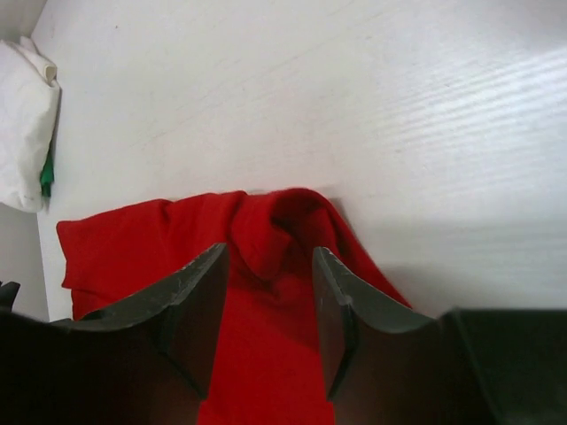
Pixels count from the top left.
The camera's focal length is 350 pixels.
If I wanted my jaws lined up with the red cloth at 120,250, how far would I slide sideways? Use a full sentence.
Centering the tool tip on the red cloth at 120,250 calls for a sideways translation of 188 mm to the left.
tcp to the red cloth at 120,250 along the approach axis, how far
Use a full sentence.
Only counting the approach direction, the red cloth at 120,250 is forward of the fingertip plane by 146 mm.
